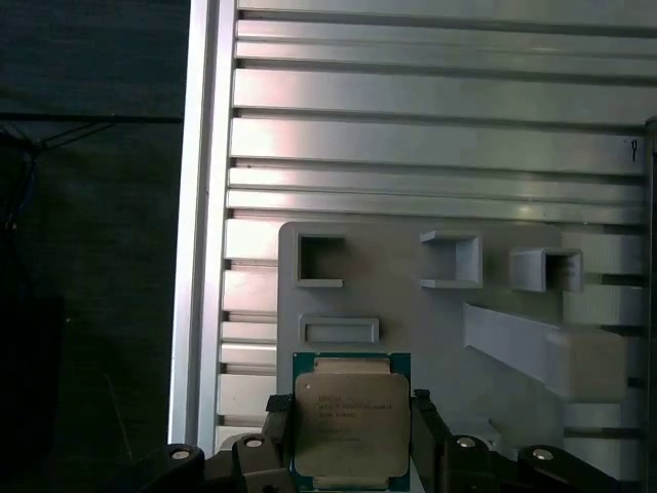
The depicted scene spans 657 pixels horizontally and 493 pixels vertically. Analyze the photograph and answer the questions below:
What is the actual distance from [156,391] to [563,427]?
1106 millimetres

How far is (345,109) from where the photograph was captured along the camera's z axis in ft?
1.054

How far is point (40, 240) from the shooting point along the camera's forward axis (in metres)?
1.178

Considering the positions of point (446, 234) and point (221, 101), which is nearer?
point (446, 234)

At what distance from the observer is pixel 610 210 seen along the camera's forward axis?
0.320 meters

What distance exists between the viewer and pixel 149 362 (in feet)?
3.789

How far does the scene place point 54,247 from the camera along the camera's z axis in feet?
3.863

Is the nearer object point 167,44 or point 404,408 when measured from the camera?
point 404,408

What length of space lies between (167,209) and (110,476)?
0.780 m

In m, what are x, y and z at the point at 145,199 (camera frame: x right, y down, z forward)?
(-0.530, -0.149, 1.186)

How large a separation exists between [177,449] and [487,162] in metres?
0.297

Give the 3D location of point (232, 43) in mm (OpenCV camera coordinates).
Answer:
(-75, -165, 322)

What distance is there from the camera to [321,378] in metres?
0.152

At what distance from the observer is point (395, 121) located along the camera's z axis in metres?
0.325

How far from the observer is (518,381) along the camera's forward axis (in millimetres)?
308

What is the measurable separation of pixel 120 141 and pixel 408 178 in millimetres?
1135

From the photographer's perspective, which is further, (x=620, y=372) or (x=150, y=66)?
(x=150, y=66)
